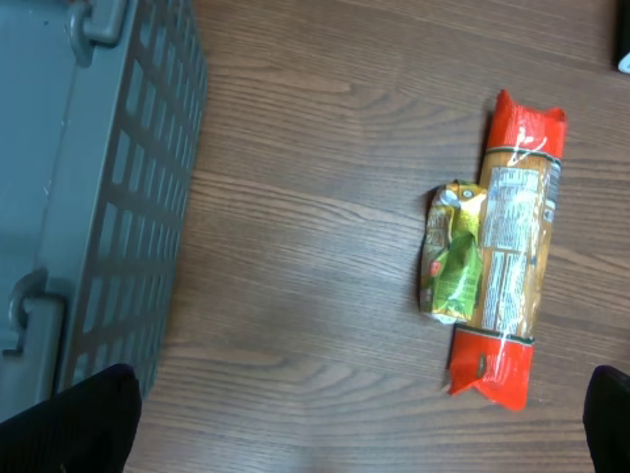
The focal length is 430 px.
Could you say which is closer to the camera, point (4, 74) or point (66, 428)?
point (66, 428)

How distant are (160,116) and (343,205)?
205 millimetres

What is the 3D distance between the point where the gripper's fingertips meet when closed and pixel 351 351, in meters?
0.34

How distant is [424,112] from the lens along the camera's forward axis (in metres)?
0.44

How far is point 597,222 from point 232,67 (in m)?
0.42

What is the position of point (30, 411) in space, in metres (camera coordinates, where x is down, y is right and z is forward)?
(0.030, -0.049, 0.078)

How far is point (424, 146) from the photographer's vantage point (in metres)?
0.44

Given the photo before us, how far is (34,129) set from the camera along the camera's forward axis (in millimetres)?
431

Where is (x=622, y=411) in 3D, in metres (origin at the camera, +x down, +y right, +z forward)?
(0.032, 0.056, 0.072)

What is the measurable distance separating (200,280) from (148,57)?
238 millimetres

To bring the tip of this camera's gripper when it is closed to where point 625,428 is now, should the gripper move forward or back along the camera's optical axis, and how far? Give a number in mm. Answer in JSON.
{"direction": "back", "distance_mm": 25}

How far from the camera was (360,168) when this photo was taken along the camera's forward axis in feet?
1.43

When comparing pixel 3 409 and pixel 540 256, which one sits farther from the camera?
pixel 540 256

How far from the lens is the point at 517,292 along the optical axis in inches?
15.10

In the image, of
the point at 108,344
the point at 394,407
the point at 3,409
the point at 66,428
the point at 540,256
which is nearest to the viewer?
the point at 66,428

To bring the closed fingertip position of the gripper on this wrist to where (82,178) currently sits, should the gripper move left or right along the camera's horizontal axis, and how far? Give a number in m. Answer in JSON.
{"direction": "left", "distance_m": 0.106}

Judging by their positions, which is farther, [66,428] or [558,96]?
[558,96]

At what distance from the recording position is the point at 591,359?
0.42 meters

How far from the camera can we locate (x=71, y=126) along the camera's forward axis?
0.623ft

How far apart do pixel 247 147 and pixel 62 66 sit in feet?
0.63

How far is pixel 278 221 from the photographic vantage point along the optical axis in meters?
0.43

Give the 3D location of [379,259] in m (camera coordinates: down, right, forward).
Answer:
(0.023, 0.067, 0.429)

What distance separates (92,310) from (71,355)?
0.091 feet

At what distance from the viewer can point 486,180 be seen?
41.6 cm

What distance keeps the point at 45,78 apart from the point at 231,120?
179mm

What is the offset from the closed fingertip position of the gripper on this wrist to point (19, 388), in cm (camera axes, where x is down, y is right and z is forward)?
(1.9, -11.1, 6.3)

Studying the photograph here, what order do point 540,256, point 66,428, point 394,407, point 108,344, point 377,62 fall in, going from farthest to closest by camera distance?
point 377,62, point 394,407, point 540,256, point 108,344, point 66,428
